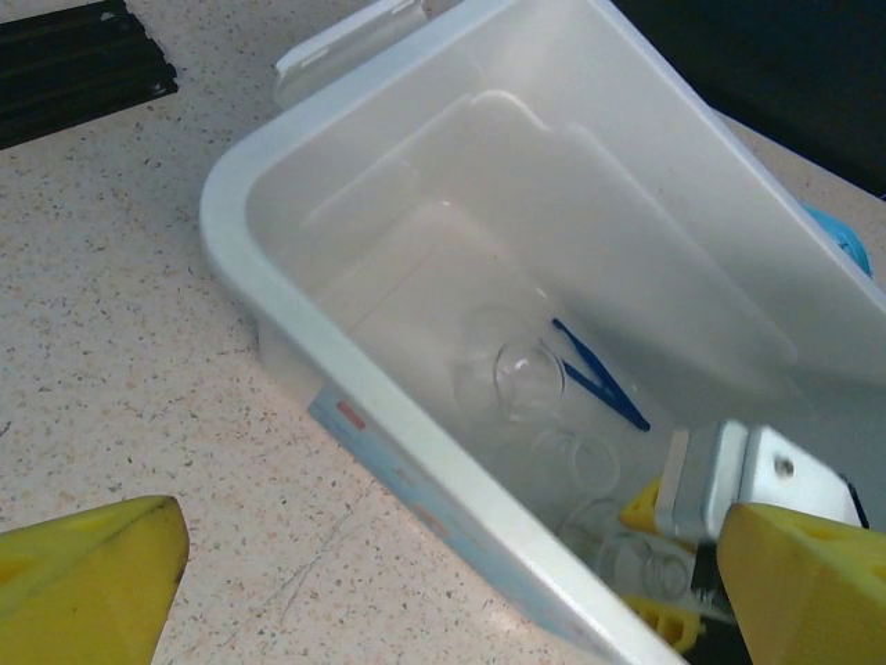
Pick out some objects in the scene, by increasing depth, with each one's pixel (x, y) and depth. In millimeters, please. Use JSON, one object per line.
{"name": "black plastic part", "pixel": [65, 68], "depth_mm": 315}
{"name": "white plastic bin", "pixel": [539, 161], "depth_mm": 335}
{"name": "clear plastic cup", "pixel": [584, 531], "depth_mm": 344}
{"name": "clear plastic cup", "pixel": [554, 470], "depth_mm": 366}
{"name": "clear plastic cup", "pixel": [523, 381], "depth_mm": 380}
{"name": "blue object", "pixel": [607, 388], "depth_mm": 402}
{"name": "black plastic part", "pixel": [809, 76], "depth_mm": 545}
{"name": "blue object", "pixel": [847, 240], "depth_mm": 566}

